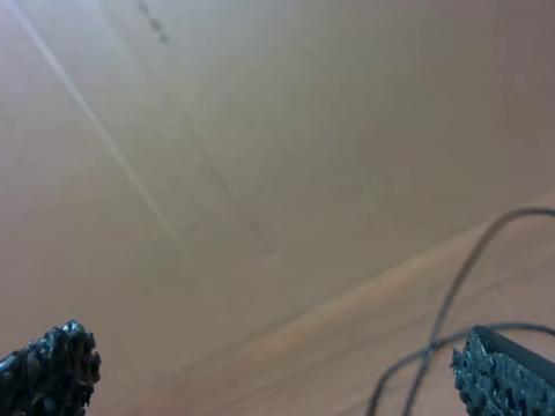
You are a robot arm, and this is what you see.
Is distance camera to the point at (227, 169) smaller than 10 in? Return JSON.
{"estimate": false}
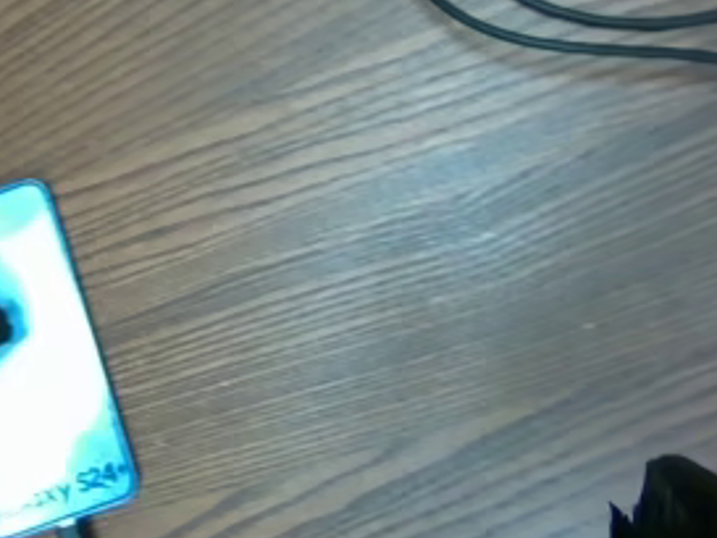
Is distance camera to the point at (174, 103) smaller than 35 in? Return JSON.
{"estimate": true}
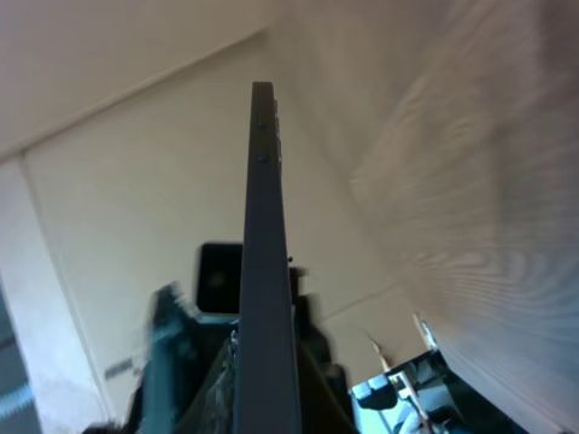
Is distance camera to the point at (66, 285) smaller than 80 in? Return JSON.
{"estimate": true}
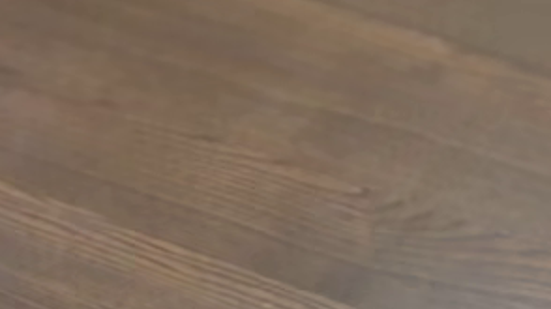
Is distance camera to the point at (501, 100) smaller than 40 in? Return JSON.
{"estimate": true}
